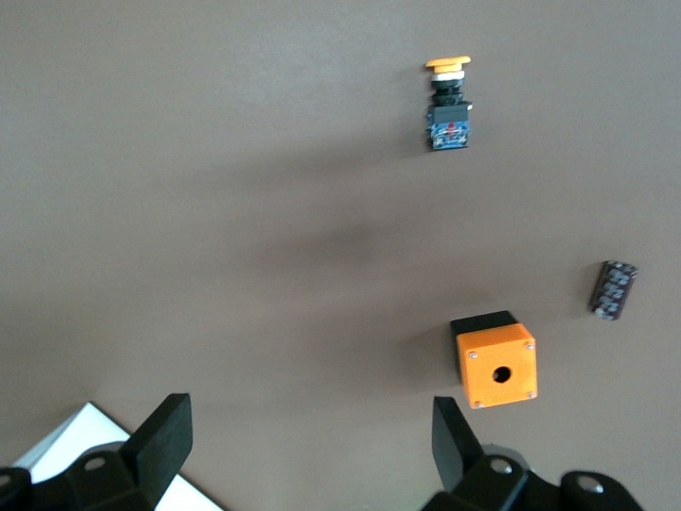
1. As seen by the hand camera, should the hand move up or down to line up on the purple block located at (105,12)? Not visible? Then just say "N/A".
N/A
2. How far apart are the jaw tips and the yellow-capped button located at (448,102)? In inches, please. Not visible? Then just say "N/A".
About 12.2 inches.
